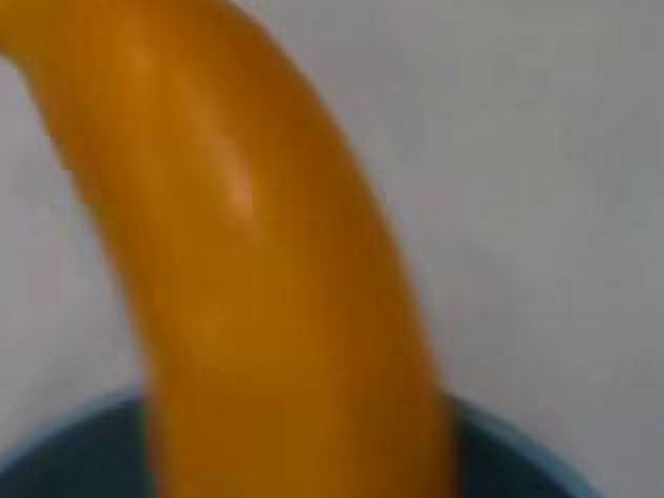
(1) Depth to the spot at (566, 312), please. Report lengths in inches.
Solution: 11
(2) Distance of the spot at (26, 377) from the lens (inches)?
Solution: 13
(3) how far away is the spot at (457, 152) from the spot at (478, 383)
Report lengths in inches.
Solution: 2
(4) Please report the distance between the lens and the spot at (391, 160). Report lengths in inches.
Solution: 12
(5) Give an estimate of the distance between the spot at (391, 160) and the spot at (566, 312). Report lengths in inches.
Solution: 2
(6) What's the range from the camera to the spot at (461, 169) (inches)?
Solution: 11
